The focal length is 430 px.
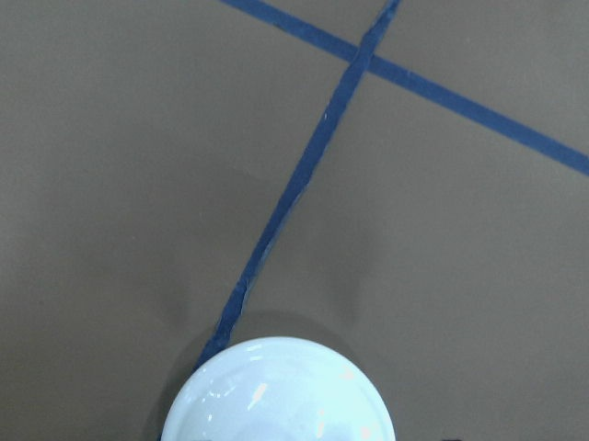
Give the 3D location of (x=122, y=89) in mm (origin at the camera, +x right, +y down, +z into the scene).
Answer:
(-91, -70, 226)

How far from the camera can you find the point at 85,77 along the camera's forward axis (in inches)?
8.91

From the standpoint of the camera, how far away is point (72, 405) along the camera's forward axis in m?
0.215

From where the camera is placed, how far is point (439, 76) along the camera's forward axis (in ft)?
0.742

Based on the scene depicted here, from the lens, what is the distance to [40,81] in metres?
0.227

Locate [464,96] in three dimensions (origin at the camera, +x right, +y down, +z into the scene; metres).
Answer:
(0.090, -0.067, 0.226)

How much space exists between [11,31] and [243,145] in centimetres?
14.1

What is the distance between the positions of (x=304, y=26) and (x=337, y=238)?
0.376 ft

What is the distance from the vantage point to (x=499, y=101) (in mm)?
225

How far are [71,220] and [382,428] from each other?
0.618 ft

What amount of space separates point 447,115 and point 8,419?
274 millimetres

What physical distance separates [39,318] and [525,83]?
0.925ft

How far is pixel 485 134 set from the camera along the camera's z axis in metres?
0.224

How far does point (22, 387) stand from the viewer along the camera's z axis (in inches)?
8.48

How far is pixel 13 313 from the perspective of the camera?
0.218 metres

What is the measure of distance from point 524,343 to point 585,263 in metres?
0.053

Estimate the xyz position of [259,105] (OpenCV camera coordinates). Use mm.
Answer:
(-19, -62, 225)

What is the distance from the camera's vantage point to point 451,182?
0.223 m
